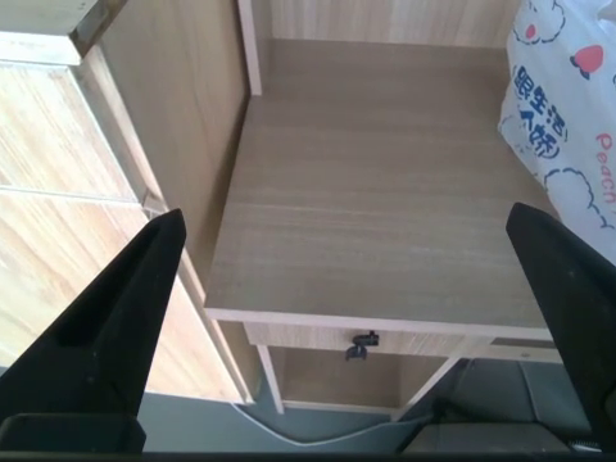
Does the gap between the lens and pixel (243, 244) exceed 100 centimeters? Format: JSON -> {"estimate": false}
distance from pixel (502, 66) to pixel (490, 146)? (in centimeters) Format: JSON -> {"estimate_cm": 17.7}
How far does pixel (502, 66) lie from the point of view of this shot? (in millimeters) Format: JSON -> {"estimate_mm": 634}
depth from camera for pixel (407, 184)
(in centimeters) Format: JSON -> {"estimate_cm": 49.8}
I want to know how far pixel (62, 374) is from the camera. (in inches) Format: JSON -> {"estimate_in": 3.0}
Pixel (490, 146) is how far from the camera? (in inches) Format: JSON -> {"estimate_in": 21.2}
